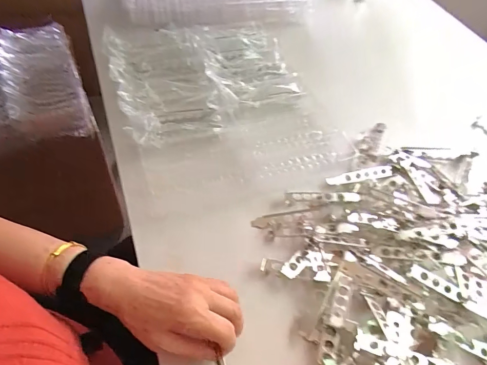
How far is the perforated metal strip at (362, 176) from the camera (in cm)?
56.5
